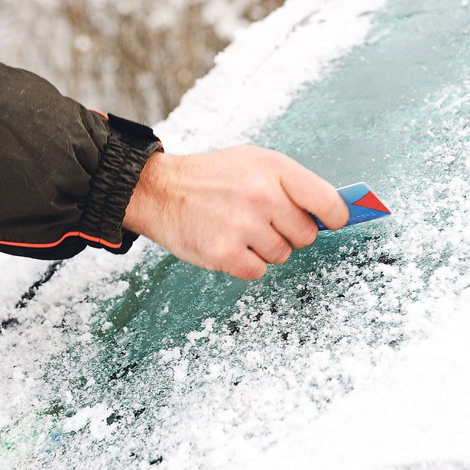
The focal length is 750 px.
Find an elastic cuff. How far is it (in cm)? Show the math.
Location: (117, 184)
Edge pixels: (100, 245), (132, 121)
Span in the image = sqrt((132 - 100)**2 + (245 - 121)**2) = 128 px
Physical span ~ 9.0 cm
Distance = focal length * physical span / span in the image = 750 * 9.0 / 128 = 52.7 cm
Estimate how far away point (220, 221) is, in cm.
52.0
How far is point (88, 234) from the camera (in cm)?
53.0
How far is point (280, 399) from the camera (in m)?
0.47
